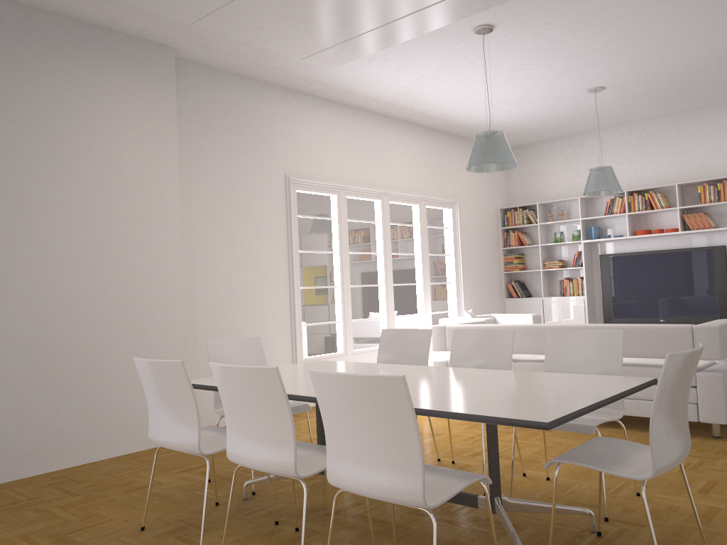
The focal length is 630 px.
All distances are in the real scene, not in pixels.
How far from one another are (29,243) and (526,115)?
6.31 metres

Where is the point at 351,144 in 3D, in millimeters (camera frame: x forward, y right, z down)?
(7638, -142, -1395)

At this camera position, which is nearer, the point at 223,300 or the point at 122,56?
the point at 122,56

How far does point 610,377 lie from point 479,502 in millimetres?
919

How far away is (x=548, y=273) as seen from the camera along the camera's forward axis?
9847 millimetres

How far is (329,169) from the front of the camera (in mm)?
7325

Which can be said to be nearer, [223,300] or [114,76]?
[114,76]

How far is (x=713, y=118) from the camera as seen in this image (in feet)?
27.7

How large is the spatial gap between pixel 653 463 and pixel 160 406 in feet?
7.61

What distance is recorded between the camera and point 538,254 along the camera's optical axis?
10.0m

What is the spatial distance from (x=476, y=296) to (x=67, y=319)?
6.15 m

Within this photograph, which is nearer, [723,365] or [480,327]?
[723,365]

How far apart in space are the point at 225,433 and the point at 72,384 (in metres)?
1.99

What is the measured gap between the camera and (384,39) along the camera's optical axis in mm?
5274

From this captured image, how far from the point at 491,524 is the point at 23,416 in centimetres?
361

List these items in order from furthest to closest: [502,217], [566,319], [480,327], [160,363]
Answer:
[502,217] → [566,319] → [480,327] → [160,363]

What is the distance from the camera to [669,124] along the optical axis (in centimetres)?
883

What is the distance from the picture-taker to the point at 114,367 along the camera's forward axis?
5.05 m

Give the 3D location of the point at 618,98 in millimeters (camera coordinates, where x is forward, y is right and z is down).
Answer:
(7923, 3203, -2019)

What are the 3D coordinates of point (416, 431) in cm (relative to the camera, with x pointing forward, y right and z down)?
(217, 18, 60)

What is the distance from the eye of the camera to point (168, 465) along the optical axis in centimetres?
466

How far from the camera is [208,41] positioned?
5583 mm

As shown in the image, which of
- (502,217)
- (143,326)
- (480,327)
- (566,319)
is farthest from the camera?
(502,217)
